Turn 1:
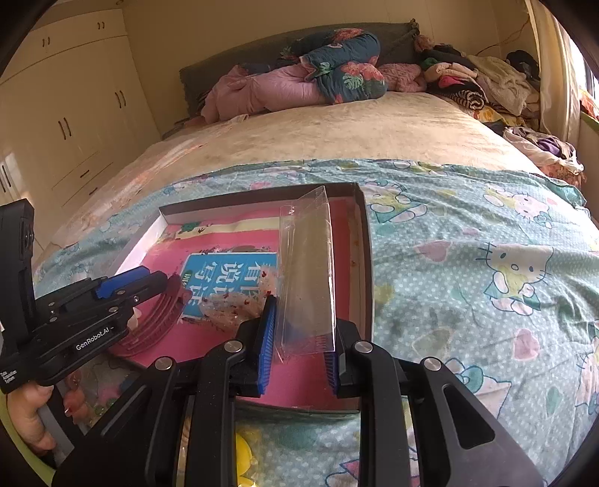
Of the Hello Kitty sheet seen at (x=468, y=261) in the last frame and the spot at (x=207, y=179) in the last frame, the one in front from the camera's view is the Hello Kitty sheet seen at (x=468, y=261) in the last frame.
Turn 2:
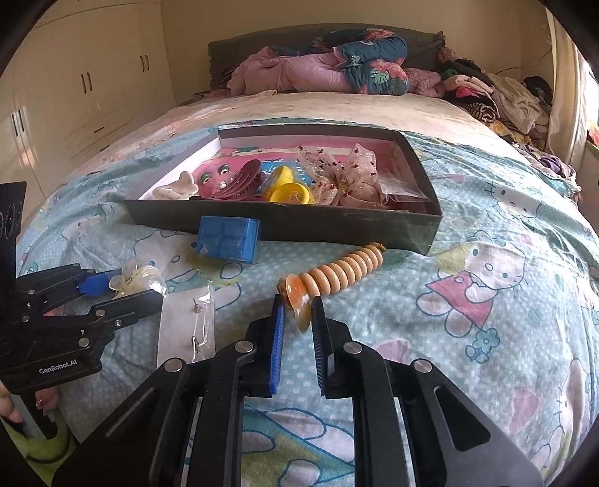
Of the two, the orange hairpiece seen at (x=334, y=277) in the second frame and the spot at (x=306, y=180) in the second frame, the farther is the spot at (x=306, y=180) in the second frame.
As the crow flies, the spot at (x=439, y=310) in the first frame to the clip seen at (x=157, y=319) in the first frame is 25 cm.
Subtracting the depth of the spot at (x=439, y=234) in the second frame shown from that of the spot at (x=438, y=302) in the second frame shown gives -5 cm.
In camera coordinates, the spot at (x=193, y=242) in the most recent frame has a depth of 18 cm.
